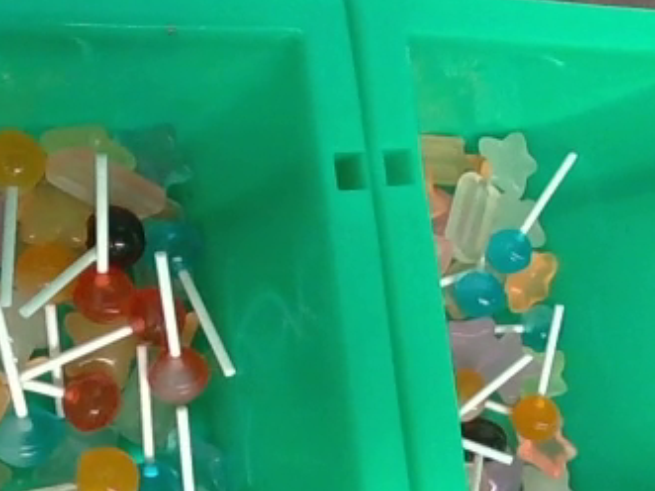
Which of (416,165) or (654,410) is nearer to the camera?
(416,165)

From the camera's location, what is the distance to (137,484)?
0.563 feet

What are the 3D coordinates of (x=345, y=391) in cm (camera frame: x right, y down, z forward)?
(0.3, 2.6, 13.8)

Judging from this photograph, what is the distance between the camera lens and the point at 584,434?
24.6 cm

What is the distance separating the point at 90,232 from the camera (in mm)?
178

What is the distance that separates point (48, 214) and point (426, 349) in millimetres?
92

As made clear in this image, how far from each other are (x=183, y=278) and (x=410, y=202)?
6.5 centimetres

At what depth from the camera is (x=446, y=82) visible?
7.24 inches

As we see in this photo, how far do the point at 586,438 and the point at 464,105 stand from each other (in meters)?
0.11

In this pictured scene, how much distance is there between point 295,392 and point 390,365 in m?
0.02

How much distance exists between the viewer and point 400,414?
0.14 metres

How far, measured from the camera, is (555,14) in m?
0.17

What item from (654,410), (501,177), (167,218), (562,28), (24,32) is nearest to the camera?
(24,32)

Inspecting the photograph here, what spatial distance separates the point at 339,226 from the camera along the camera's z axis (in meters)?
0.14

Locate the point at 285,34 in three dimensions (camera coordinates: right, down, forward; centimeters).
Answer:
(-0.8, -3.7, 14.0)

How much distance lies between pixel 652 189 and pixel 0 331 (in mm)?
175

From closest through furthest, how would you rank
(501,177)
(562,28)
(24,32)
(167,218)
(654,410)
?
(24,32)
(562,28)
(167,218)
(654,410)
(501,177)

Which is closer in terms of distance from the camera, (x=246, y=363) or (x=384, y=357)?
(x=384, y=357)

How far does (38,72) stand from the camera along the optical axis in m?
0.14

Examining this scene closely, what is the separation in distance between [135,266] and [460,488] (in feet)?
0.30

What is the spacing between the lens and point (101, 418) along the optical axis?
6.96 inches

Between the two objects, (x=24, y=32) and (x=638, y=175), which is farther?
(x=638, y=175)

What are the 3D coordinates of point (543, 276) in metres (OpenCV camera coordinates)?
(0.068, 0.010, 0.248)
